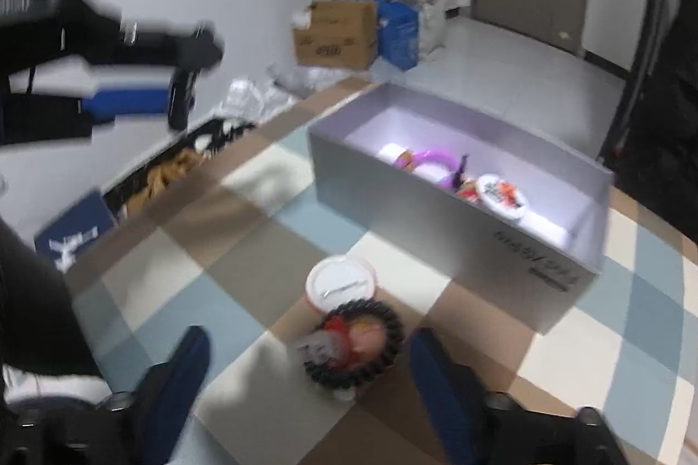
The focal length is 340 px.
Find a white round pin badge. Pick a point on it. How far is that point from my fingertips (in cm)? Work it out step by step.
Where the fingertips would meet: at (314, 335), depth ≈ 12.9 cm
White round pin badge: at (341, 284), depth ≈ 19.8 cm
Ahead = object depth - fingertip depth = 19.8 - 12.9 = 6.9 cm
Right of the fingertips ≈ 1.6 cm
Down from the fingertips ≈ -1.2 cm
Distance = √(ahead² + right² + down²) = √(6.9² + 1.6² + (-1.2)²) = 7.2 cm
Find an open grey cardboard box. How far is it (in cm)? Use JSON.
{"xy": [462, 218], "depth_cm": 15.8}
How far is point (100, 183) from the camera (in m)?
0.88
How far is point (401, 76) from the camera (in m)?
1.13
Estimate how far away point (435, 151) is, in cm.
25.0
